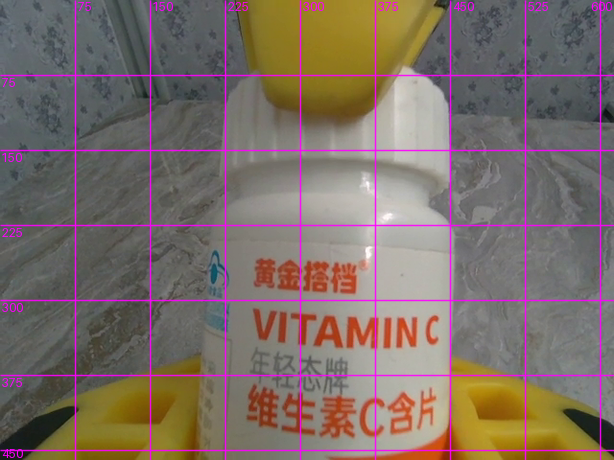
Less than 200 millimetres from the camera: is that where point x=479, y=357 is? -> No
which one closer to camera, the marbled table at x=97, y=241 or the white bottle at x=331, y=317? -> white bottle
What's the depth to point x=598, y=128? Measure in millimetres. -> 482
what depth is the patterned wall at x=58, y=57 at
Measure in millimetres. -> 485
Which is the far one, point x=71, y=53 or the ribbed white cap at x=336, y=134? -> point x=71, y=53
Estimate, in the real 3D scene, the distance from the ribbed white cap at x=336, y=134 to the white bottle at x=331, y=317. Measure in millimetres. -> 26
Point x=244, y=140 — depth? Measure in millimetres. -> 60
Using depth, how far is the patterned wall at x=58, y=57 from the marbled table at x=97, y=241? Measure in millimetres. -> 306
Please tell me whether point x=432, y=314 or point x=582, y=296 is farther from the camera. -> point x=582, y=296
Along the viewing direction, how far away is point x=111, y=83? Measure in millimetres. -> 586
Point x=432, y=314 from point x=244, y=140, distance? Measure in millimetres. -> 39
